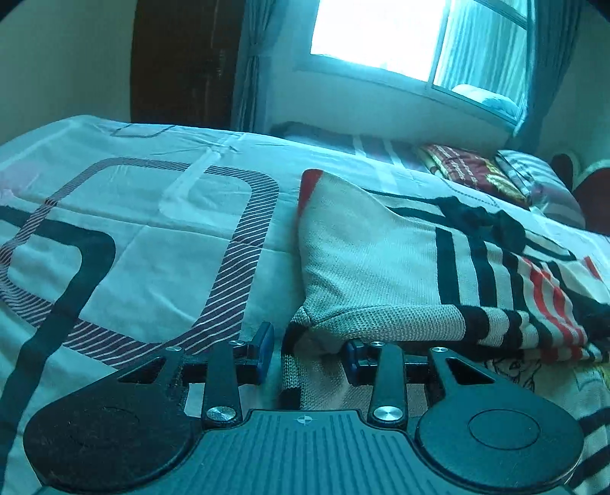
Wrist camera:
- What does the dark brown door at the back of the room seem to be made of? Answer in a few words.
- Wood, by the look of it
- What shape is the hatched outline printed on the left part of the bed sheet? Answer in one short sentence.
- It is a rectangle-like loop with rounded corners.
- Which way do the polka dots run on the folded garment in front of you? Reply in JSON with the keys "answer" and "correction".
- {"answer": null, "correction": "The folded garment has stripes, not polka dots."}
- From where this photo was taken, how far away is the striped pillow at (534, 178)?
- approximately 45.9 in
